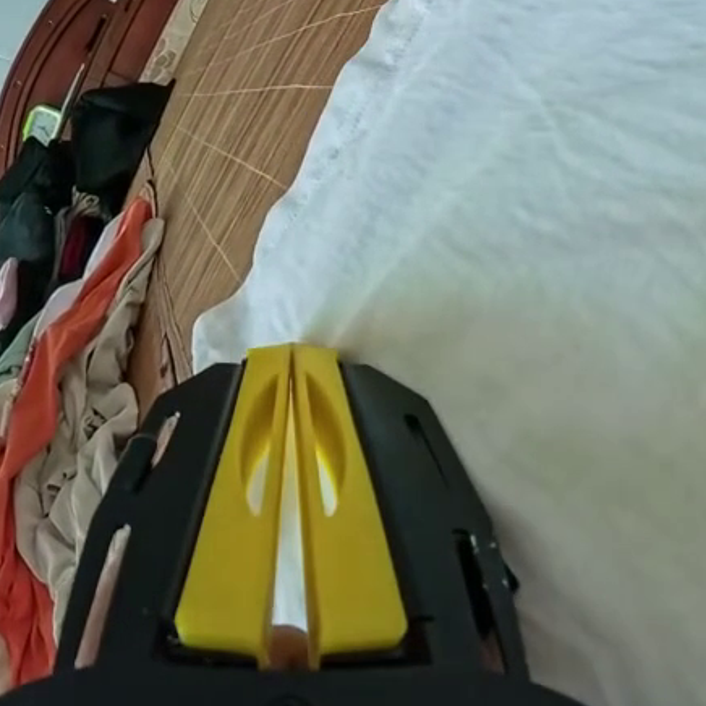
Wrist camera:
Q1. Can you measure point 191,598 to point 586,183? (in mm)
A1. 113 millimeters

Q2. Is point 413,370 less than 160 millimeters from the camera? (yes/no)
A2. yes

Q3. Distance from camera to point 88,586: does it exceed 40 millimeters? (yes/no)
A3. yes

